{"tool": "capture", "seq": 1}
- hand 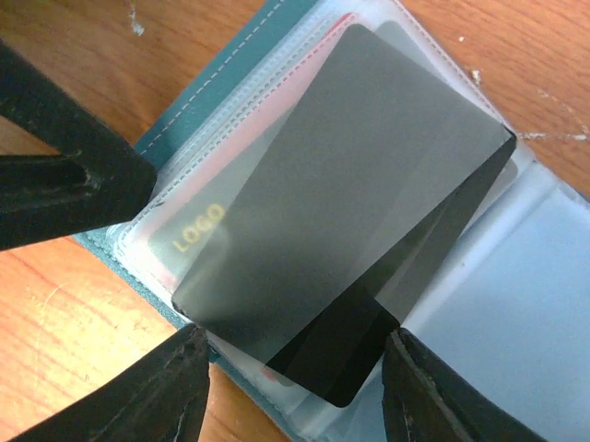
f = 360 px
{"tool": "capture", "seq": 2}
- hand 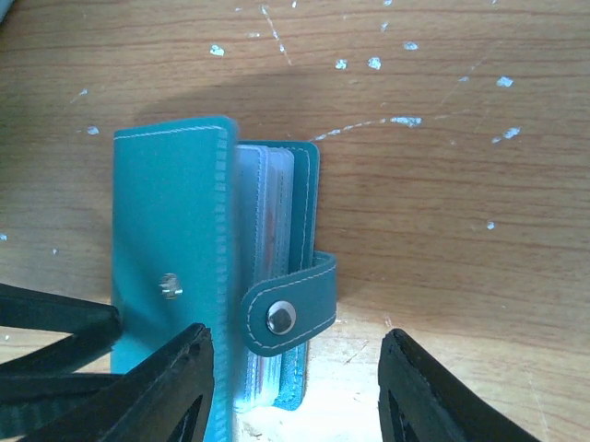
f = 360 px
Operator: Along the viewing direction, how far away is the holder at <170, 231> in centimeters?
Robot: 11.3 cm
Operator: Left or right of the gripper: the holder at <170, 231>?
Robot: left
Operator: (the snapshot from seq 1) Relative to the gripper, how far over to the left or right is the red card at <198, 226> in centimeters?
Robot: 2.6 cm left
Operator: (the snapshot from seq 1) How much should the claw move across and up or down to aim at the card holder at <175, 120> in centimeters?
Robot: 3.5 cm left and 5.1 cm up
